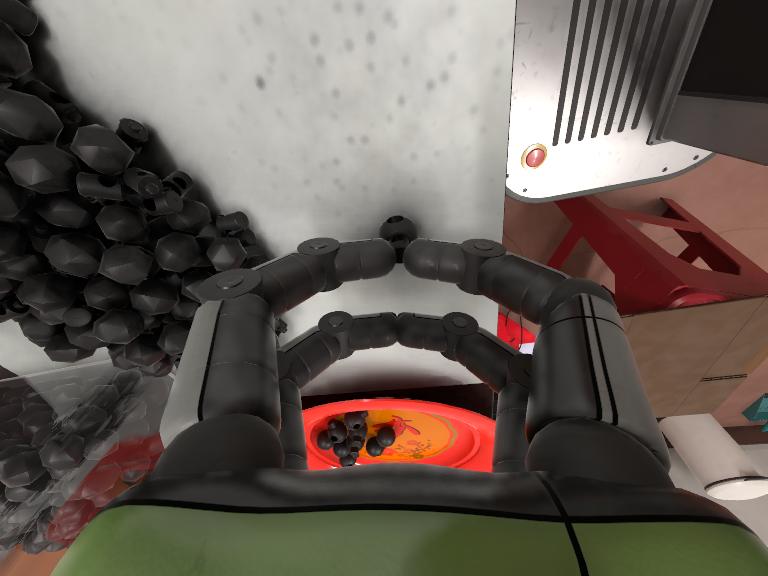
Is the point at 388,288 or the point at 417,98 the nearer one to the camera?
the point at 417,98

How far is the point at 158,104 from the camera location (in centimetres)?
10.7

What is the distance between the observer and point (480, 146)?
0.112 metres

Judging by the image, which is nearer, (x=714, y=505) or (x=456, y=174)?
(x=714, y=505)

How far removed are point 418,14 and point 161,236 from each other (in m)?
0.137

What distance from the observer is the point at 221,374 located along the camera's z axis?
5.0 cm

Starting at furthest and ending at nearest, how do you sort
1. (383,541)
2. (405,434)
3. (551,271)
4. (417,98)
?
(405,434)
(417,98)
(551,271)
(383,541)

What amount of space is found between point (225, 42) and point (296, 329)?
14.7cm

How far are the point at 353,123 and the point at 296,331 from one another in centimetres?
13.3

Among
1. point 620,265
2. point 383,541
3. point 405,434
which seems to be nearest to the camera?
point 383,541

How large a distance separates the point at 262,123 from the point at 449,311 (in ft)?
0.447

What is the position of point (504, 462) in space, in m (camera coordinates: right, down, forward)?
(0.033, 0.048, 0.074)

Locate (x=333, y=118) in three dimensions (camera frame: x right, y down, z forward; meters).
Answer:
(-0.020, -0.067, 0.108)

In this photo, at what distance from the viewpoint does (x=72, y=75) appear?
10.2 cm

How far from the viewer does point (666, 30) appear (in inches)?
16.14

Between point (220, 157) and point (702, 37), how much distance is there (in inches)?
26.68

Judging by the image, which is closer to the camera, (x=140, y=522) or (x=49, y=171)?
(x=140, y=522)

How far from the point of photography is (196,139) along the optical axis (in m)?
0.114

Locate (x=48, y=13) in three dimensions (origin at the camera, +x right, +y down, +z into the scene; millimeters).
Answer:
(-113, -92, 92)

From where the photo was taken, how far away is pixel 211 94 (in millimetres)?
104

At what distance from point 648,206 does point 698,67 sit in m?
0.545

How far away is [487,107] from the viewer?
0.104m

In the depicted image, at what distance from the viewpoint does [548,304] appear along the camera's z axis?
0.254ft
